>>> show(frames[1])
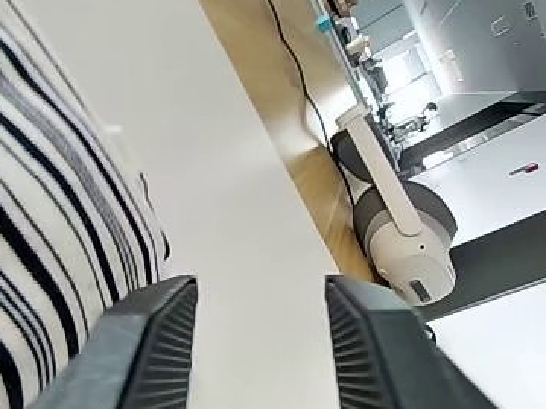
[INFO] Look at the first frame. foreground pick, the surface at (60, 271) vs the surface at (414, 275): The surface at (60, 271)
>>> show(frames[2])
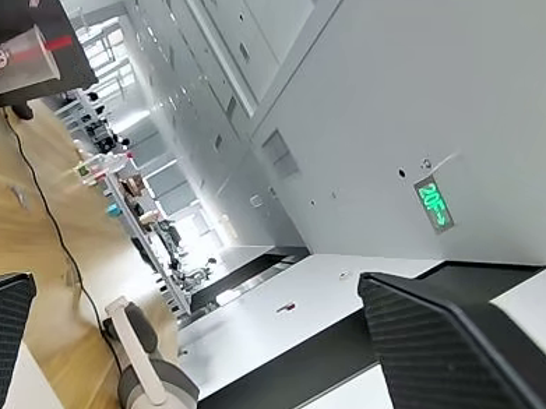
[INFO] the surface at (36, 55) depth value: 28 in
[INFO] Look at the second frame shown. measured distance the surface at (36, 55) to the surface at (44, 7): 3 in
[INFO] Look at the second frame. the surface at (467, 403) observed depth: 3 in
